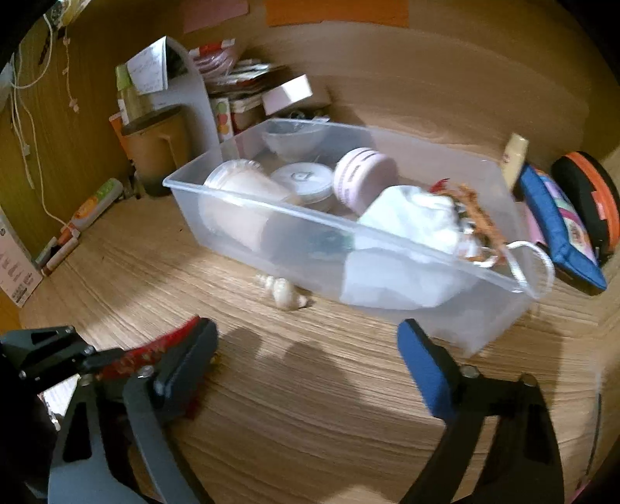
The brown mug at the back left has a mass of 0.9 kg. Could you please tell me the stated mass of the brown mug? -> The brown mug's stated mass is 0.9 kg.
Give me the depth of the small white shell near (284,293). Answer in m. Answer in a sentence. -> It's about 0.159 m away.
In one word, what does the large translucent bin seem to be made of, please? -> Plastic
Tell which is farther away: the brown mug near (155,155) or the pink jar near (364,174). Answer in a sentence. -> I'd go with the brown mug.
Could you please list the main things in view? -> Bin with containers and cloth, mug, pouches, shell-like object
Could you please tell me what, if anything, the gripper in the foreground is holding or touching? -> The gripper's jaws are open with nothing held between them.
